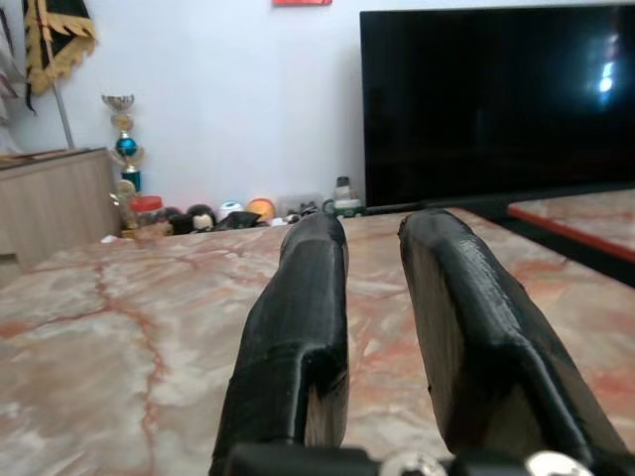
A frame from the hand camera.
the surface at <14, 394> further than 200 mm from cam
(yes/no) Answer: yes
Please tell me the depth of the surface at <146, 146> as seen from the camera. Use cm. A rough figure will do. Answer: roughly 111 cm
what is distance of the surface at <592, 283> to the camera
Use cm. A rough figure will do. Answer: roughly 43 cm
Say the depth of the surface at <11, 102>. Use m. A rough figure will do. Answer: roughly 1.03 m
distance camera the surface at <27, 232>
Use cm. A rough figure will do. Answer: roughly 71 cm
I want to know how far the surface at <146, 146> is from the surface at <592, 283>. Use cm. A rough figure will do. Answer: roughly 107 cm
